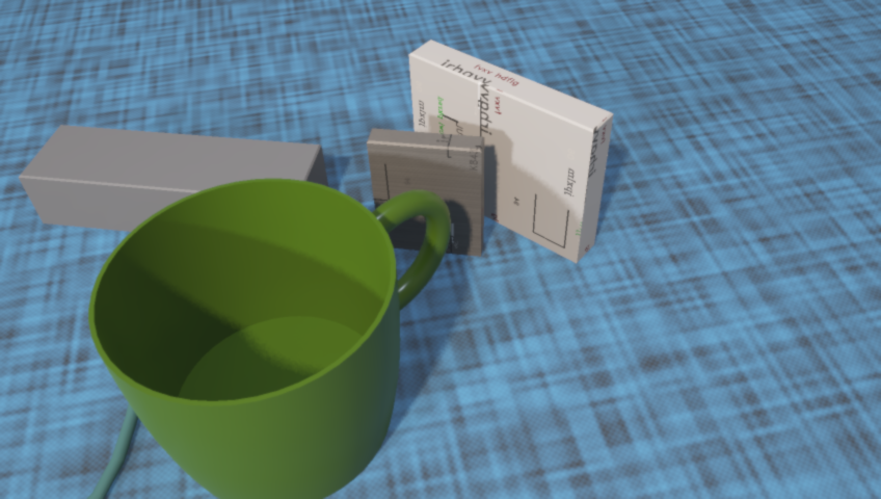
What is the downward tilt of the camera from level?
46 degrees

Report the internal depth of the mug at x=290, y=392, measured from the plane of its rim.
3 inches

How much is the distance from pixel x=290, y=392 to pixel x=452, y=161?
5 inches

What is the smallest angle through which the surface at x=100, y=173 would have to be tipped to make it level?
0 degrees

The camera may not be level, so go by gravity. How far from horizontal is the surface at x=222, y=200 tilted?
90 degrees

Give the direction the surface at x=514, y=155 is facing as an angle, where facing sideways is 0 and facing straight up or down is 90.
0 degrees

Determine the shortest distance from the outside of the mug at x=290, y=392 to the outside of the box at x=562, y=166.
2 inches

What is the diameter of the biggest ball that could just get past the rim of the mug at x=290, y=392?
4 inches

